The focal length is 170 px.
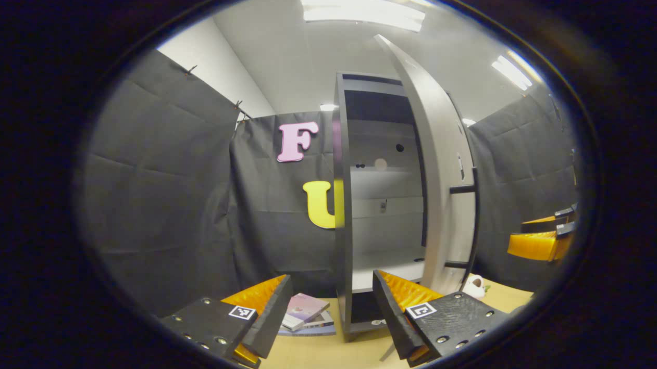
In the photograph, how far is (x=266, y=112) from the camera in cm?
241.4

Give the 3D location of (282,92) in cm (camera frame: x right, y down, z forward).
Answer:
(-67.9, -156.5, 206.6)

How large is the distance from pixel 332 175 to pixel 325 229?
1.304ft

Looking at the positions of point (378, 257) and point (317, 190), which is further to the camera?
point (317, 190)

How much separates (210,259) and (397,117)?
4.180 ft

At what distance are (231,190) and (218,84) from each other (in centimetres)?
142.5

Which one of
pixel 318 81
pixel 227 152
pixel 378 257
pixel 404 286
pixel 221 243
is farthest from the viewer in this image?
pixel 318 81

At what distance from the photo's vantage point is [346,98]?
18.34 inches

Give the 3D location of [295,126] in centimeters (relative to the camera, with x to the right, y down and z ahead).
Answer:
(-24.5, -49.8, 116.4)

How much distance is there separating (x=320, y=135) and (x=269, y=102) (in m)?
1.925

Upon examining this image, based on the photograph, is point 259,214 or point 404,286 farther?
point 259,214

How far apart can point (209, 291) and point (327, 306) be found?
688mm

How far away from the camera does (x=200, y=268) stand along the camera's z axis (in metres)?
0.604

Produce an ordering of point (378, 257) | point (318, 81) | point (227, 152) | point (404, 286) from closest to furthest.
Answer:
point (404, 286) < point (378, 257) < point (227, 152) < point (318, 81)

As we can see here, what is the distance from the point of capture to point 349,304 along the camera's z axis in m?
0.321

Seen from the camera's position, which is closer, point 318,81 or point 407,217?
point 407,217

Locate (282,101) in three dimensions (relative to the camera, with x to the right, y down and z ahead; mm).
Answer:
(-737, -1535, 2316)

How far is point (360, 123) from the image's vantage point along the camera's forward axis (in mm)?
710

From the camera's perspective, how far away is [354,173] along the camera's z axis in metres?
0.679

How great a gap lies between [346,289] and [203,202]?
90.5 cm

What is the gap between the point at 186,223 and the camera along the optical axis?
626 mm

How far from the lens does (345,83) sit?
0.416 meters

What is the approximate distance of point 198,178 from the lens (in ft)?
2.478
